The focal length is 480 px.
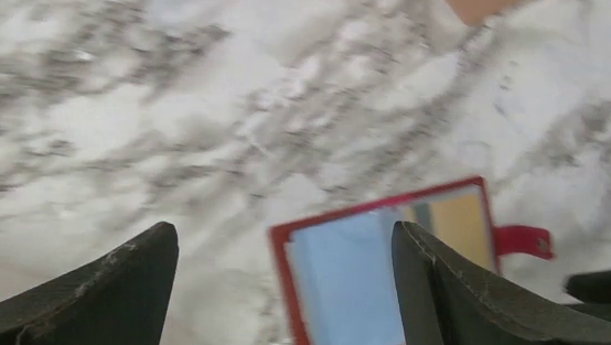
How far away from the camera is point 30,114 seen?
0.287 metres

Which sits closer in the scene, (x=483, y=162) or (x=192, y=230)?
(x=192, y=230)

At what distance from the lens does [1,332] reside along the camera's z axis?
65 millimetres

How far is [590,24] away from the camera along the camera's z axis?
0.365m

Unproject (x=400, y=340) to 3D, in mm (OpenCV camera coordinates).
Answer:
(65, 115, 326)

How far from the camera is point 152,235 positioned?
4.99 inches

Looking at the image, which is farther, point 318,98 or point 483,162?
point 483,162

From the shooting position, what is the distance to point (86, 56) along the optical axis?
293 millimetres

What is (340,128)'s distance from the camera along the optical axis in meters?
0.326

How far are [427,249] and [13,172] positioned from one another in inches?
10.51

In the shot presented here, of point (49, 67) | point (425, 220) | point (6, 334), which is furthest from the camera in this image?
point (425, 220)

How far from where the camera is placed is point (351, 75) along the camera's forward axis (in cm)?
32.7

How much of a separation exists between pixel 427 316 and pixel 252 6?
0.258 meters

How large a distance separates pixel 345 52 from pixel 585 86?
0.193 meters

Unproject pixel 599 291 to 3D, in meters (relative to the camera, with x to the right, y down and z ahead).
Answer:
(0.169, 0.068, 0.270)

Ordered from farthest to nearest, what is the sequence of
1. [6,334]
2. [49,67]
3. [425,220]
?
[425,220]
[49,67]
[6,334]

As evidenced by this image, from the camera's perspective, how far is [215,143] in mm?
309

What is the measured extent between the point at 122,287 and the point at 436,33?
0.299m

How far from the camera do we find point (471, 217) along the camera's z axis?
334 millimetres

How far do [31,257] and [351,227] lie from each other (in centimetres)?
19.9

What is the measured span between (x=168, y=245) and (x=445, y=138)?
25.3 centimetres

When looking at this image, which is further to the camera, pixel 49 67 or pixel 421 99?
pixel 421 99

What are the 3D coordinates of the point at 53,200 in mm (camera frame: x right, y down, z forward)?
(-153, 17, 290)
